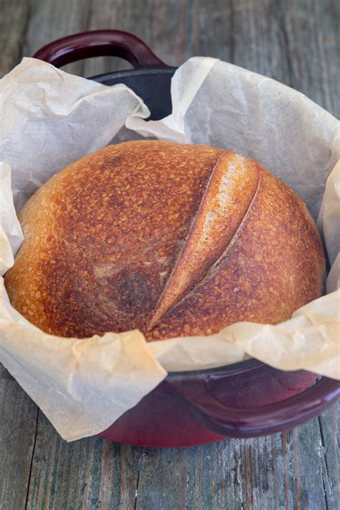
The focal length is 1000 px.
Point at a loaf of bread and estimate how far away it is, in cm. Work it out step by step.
Pixel: (164, 244)
Edge pixels: (18, 252), (319, 239)
Span in the image = sqrt((319 - 18)^2 + (252 - 239)^2) = 301 px
Actual span: about 21.8 cm
Depth = focal length * actual span / span in the image = 1000 * 21.8 / 301 = 72.4 cm
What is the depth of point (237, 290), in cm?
69.6
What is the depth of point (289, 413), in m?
0.625
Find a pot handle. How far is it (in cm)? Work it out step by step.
Pixel: (253, 414)
Edge pixels: (173, 394), (328, 406)
Span in the image = sqrt((328 - 173)^2 + (406 - 394)^2) = 155 px
Actual span: about 9.8 cm
Depth = focal length * actual span / span in the image = 1000 * 9.8 / 155 = 63.2 cm
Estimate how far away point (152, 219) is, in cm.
71.9
